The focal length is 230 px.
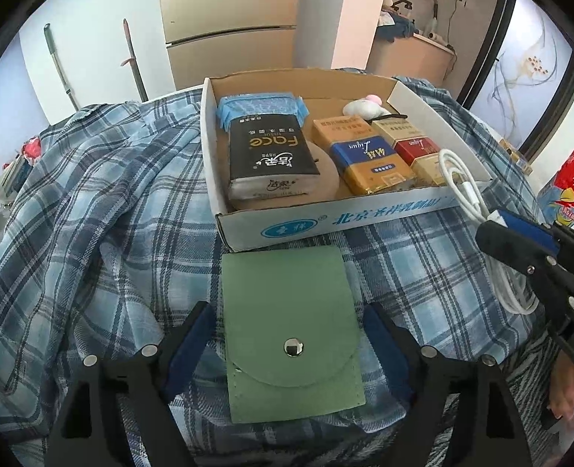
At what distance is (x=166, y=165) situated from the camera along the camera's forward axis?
0.172 meters

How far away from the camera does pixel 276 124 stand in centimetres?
13.8

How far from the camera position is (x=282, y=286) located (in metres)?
0.121

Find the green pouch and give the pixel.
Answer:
(291, 323)

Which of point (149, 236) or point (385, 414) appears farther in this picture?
point (149, 236)

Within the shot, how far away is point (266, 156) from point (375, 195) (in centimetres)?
6.3

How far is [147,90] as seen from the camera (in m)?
0.988

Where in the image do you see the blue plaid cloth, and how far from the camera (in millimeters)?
(102, 200), 128 millimeters

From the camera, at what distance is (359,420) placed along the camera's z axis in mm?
83

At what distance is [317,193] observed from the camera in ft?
0.461

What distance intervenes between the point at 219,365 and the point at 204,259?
64 millimetres

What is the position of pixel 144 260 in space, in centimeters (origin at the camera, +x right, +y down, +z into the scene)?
(-9.4, 1.7, 12.9)

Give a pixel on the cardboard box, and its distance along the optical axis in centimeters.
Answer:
(326, 222), 13.0 centimeters

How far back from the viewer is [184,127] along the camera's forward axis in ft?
0.663

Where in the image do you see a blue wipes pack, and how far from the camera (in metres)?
(261, 106), 0.184 metres

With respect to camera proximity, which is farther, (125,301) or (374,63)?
(374,63)

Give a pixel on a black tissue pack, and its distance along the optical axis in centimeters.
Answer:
[268,157], 12.1 centimeters

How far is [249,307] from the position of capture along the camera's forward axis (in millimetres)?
114

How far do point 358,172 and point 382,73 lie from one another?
4.616 feet

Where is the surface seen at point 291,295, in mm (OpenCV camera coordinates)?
(2, 33, 119)

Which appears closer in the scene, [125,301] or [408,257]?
[125,301]

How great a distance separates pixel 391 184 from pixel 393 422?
15.5 centimetres
